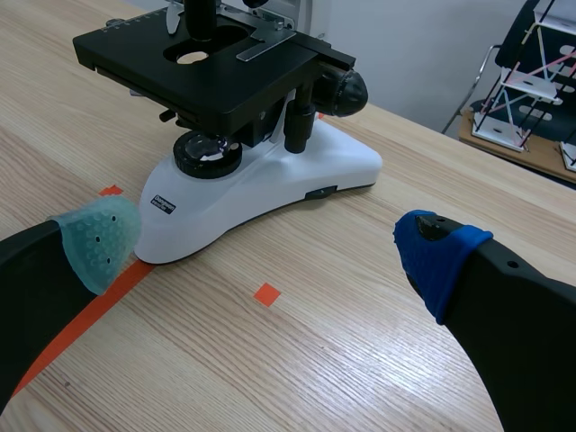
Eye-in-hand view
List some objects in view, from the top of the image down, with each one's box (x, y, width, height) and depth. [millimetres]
white and black microscope: [74, 0, 308, 264], 232 mm
dark chair: [442, 0, 134, 141], 990 mm
white rack: [500, 68, 58, 34], 986 mm
white rack: [472, 112, 53, 40], 1087 mm
orange tape: [99, 184, 24, 12], 400 mm
orange tape: [13, 260, 141, 136], 338 mm
orange tape: [254, 284, 27, 23], 341 mm

